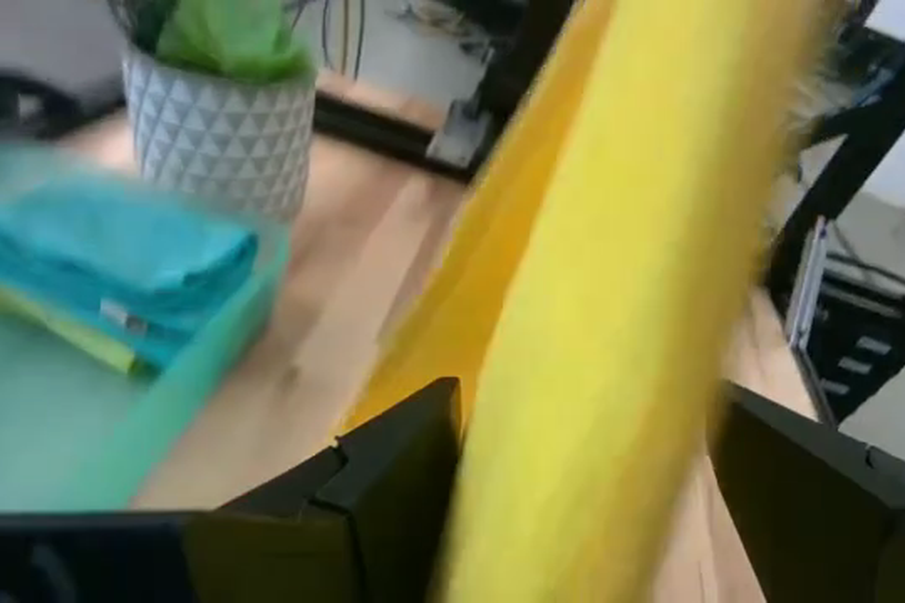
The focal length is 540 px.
how far do the fingers have to go forward to get to the teal-blue microfiber towel @ x=124, y=258 -> 0.210 m.
How much left-right adjustment before the fingers are lined up with the teal-blue microfiber towel @ x=124, y=258? -> Left by 0.253 m.
